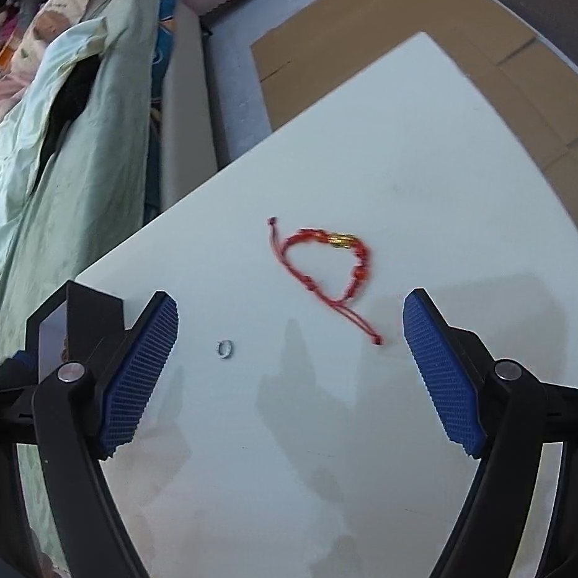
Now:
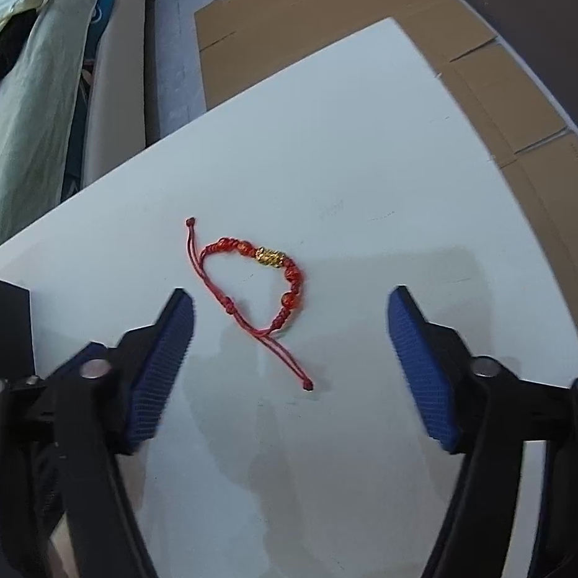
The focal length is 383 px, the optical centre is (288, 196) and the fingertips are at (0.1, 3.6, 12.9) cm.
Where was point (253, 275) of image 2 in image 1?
[328, 256]
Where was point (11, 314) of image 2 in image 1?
[107, 319]
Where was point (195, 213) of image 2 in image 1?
[275, 213]
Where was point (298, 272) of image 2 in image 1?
[365, 249]
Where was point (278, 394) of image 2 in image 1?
[352, 352]
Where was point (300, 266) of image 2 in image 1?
[366, 244]
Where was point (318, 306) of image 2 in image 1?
[384, 275]
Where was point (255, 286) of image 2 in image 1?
[330, 265]
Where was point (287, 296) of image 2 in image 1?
[357, 269]
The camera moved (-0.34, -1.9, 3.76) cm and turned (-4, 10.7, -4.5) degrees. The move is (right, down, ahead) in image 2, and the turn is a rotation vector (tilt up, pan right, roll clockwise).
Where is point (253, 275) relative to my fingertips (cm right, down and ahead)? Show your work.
Match in image 1: (328, 256)
Lens distortion: small
Without the rotation = (328, 256) rotated by (4, -10.7, 4.5) degrees = (253, 229)
Shift in y = 229 - 275 = -46 px
Pixels from centre = 229 - 196 = 33 px
Depth = (focal length * move down - pixels from centre * move ahead) / shift = (383 * (-1.9) - 33 * 3.76) / (-46) = (-727.7 - 124.08) / (-46) = -851.78 / (-46) = 18.5 cm
Right of the camera = (x - centre x) * depth / focal length = (253 - 288) * 18.5 / 383 = -1.7 cm
Down from the camera = (y - centre y) * depth / focal length = (275 - 196) * 18.5 / 383 = 3.8 cm
Offset = (right, down, depth) - fingertips = (-1.7, 3.8, 18.5) - (0.1, 3.6, 12.9) = (-1.8, 0.2, 5.6) cm
Between the fingers? no
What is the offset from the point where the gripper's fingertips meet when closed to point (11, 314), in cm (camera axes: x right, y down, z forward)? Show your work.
Match in image 1: (107, 319)
Lens distortion: too large to triangulate
Estimated depth: about 23.1 cm
Right of the camera: about -21.7 cm
Down from the camera: about 9.2 cm
Offset = (right, down, depth) - fingertips = (-21.7, 9.2, 23.1) - (0.1, 3.6, 12.9) = (-21.8, 5.6, 10.2) cm
Between the fingers? no
